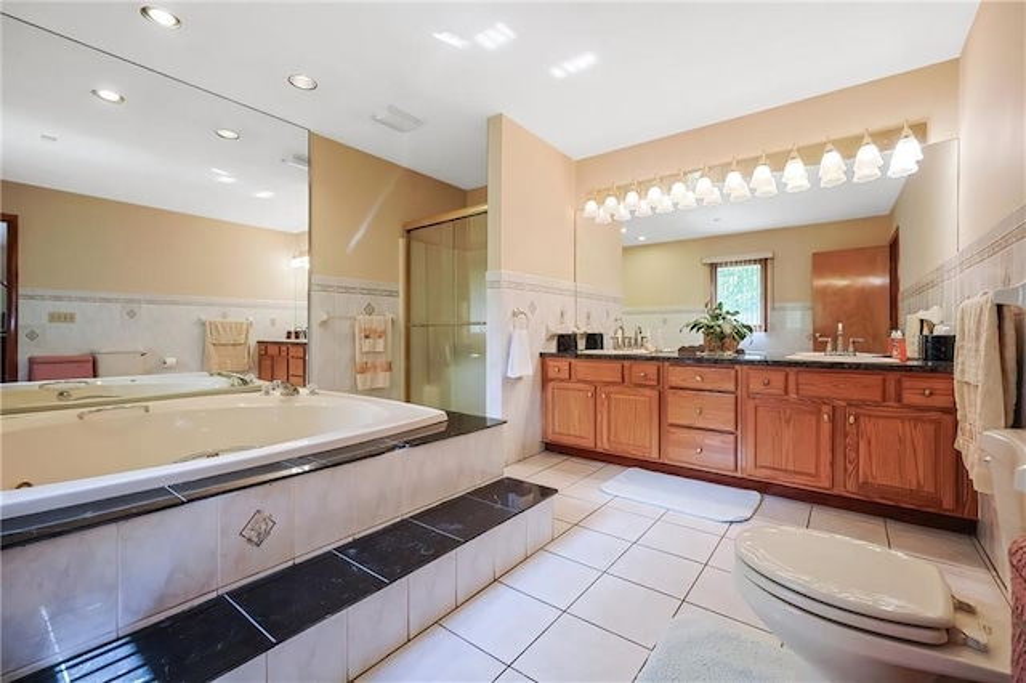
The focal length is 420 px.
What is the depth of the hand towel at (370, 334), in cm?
337.4
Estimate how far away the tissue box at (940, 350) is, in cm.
197.9
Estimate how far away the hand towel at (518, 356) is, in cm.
286.9
